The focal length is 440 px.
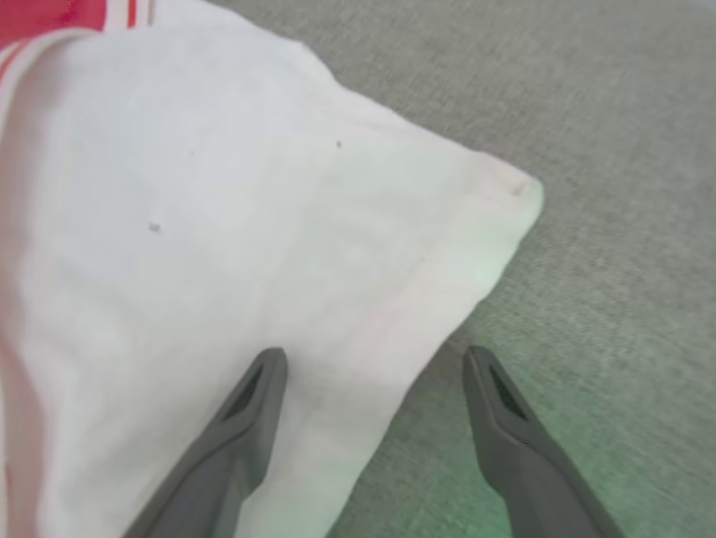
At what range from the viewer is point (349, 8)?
0.461 feet

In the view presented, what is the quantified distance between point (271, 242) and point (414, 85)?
67 mm

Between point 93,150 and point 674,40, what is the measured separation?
0.587 ft

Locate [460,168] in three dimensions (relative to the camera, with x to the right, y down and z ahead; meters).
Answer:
(0.027, -0.026, 0.116)

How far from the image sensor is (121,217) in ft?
0.323

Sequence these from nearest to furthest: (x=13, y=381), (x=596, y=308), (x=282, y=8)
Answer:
1. (x=13, y=381)
2. (x=596, y=308)
3. (x=282, y=8)

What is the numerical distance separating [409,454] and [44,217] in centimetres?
9.7

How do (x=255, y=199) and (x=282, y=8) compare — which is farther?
(x=282, y=8)

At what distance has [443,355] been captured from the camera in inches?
4.23

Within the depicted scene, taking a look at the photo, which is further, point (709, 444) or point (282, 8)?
point (282, 8)

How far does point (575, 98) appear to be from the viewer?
0.437 ft

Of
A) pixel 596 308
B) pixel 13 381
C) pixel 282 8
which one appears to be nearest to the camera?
pixel 13 381

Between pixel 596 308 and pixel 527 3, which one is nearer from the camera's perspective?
pixel 596 308

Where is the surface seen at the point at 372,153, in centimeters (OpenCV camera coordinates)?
(0.4, -2.9, 11.3)

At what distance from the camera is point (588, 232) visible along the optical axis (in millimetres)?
119

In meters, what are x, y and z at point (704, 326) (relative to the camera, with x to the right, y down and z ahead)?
(0.091, 0.015, 0.112)

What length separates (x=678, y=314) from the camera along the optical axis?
0.113 metres

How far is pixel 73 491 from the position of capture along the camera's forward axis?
8.4 cm

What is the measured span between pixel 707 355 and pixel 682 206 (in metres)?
0.042

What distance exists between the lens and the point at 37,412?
8.6cm

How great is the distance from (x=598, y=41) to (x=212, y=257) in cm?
13.8

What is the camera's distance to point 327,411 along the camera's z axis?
10.3 centimetres

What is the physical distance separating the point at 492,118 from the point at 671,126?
0.056 metres
